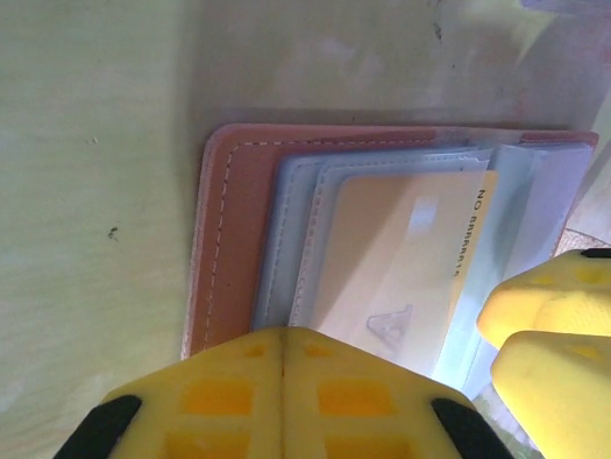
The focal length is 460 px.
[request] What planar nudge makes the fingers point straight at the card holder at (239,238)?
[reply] Along its own axes, the gripper should go toward the card holder at (239,238) by 0.8 cm to the left and 2.3 cm up.
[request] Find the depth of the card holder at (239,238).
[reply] The card holder at (239,238) has a depth from the camera of 8.2 cm.
